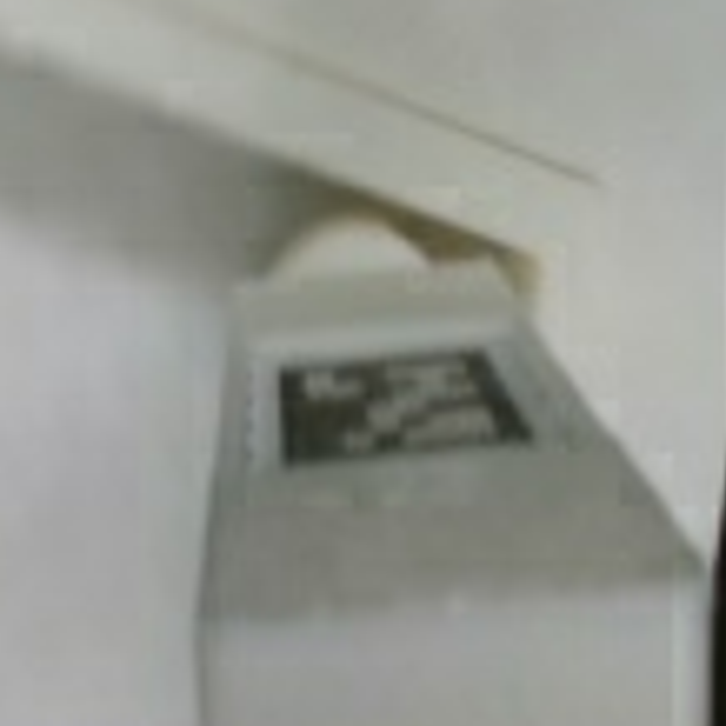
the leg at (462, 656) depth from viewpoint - 6 centimeters
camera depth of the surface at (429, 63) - 13 centimeters
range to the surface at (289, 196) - 15 centimeters
